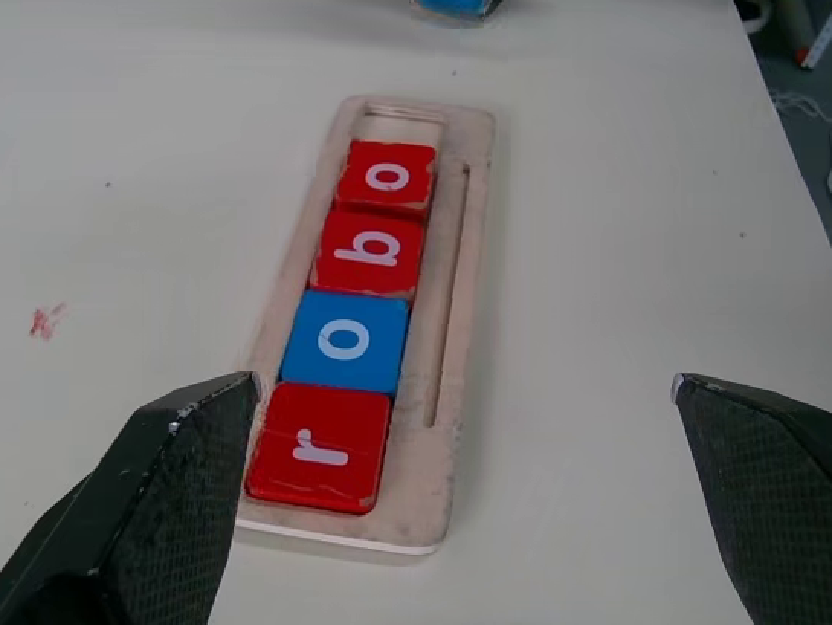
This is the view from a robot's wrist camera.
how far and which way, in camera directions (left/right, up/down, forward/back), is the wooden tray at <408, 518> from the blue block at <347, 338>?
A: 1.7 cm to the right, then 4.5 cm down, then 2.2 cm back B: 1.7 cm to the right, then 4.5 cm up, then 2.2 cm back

A

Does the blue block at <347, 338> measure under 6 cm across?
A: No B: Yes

B

